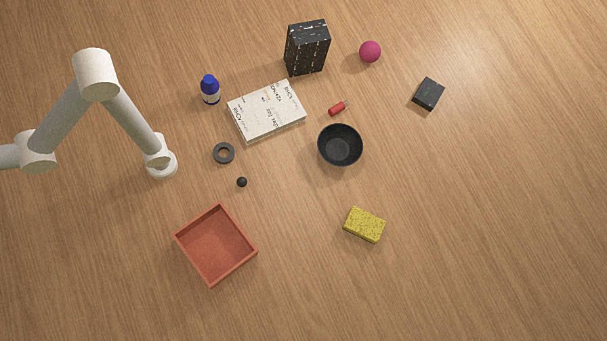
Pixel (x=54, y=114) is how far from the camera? 2.6 feet
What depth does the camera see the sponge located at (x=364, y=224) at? 4.0 feet
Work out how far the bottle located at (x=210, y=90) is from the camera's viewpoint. 4.0 feet
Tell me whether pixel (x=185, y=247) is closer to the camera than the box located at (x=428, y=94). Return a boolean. True
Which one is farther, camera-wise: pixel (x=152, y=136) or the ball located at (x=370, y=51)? The ball located at (x=370, y=51)
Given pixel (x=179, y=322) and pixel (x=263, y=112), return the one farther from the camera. Pixel (x=263, y=112)
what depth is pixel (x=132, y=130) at 3.0 feet
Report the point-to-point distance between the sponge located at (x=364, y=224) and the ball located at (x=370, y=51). 1.7 feet
